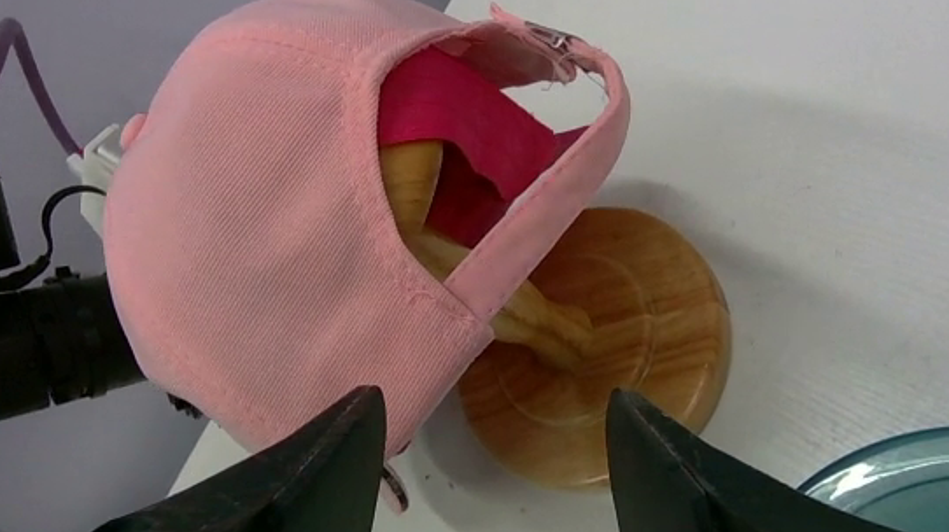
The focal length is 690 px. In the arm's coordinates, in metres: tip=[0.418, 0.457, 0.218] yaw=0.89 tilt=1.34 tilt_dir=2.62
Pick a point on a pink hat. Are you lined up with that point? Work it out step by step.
Pink hat: at (272, 291)
Going straight down, the gripper lands at: (759, 504)
Error right in the picture ~ -0.062 m
Error up in the picture ~ 0.037 m
Picture right, in the arm's axes = (cos(yaw), sin(yaw)) = (cos(0.89), sin(0.89)) = (0.629, 0.777)
Picture up, in the arm's axes = (-sin(yaw), cos(yaw)) = (-0.777, 0.629)
Move = error right * picture right + error up * picture up = -0.062 * (0.629, 0.777) + 0.037 * (-0.777, 0.629) = (-0.068, -0.025) m
Goal = tip + move = (0.418, 0.457) + (-0.068, -0.025) = (0.350, 0.432) m
Length of the move = sqrt((-0.068)**2 + (-0.025)**2) = 0.072 m
Lined up (within 0.02 m)? 0.072 >= 0.02, so no
